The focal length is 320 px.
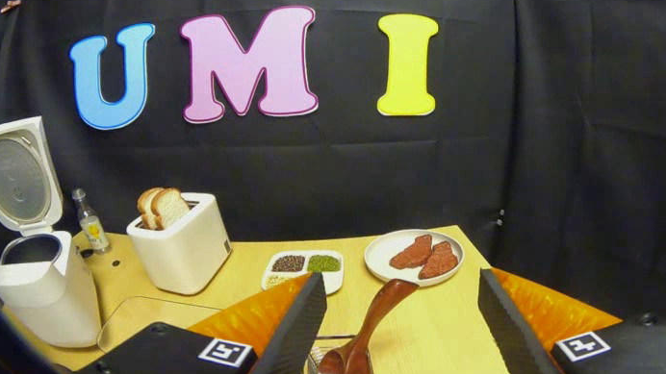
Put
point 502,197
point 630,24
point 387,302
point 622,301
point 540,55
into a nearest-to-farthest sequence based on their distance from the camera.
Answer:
point 387,302 < point 630,24 < point 622,301 < point 540,55 < point 502,197

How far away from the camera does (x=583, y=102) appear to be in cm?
57.2

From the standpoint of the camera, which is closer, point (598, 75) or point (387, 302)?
point (387, 302)

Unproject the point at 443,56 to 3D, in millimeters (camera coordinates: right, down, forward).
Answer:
(286, -394, 716)

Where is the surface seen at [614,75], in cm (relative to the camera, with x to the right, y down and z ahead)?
(67.3, -28.3, 46.6)

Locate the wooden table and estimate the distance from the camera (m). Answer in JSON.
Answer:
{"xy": [445, 362], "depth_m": 0.333}

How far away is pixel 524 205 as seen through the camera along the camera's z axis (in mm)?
814

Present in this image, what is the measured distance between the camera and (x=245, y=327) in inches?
4.02

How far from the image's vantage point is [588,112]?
1.853 ft

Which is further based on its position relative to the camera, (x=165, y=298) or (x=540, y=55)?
(x=540, y=55)

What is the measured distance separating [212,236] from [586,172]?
91.0cm

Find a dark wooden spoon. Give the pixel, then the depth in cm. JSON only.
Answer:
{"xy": [370, 329], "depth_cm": 29.4}

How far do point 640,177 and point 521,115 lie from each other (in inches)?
16.53

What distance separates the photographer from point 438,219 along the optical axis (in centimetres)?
88.5

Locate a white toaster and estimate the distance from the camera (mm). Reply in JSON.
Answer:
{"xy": [180, 252], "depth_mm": 497}

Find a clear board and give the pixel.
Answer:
[151, 316]

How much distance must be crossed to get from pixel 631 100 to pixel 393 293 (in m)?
0.726

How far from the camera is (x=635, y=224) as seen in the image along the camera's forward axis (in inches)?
18.46

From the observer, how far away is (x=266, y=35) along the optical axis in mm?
655

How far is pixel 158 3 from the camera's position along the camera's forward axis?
1.910 ft

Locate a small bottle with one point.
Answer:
[90, 223]

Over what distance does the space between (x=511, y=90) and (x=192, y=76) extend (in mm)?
899
